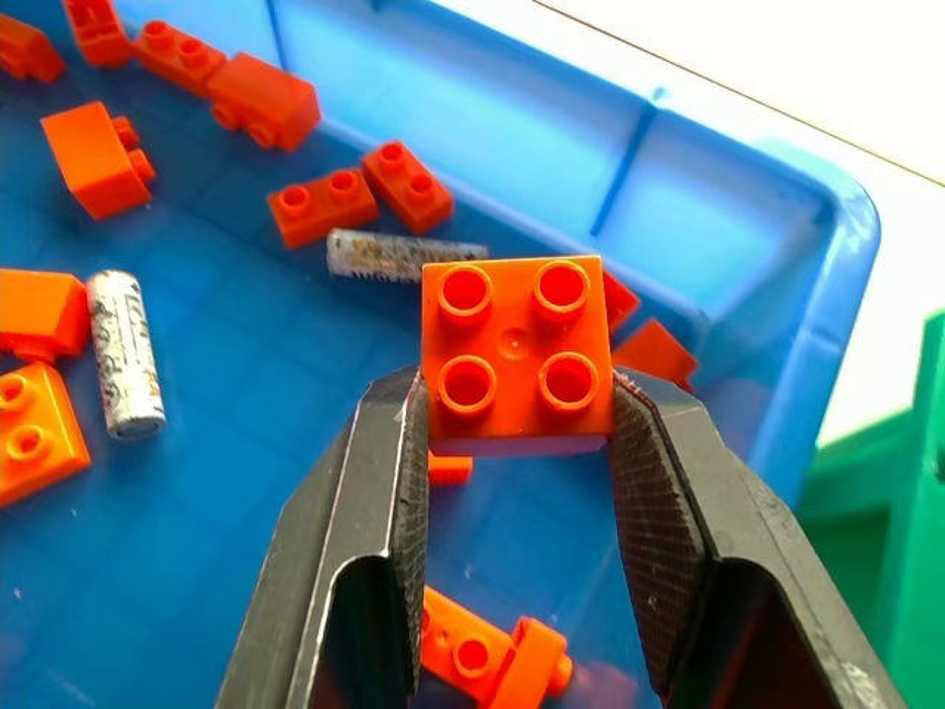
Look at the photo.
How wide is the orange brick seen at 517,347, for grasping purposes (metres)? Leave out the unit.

0.031

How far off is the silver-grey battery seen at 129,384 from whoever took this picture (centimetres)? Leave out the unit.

15.1

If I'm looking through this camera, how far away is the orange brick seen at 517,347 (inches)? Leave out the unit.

3.9

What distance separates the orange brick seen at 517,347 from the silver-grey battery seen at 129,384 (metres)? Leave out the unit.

0.110

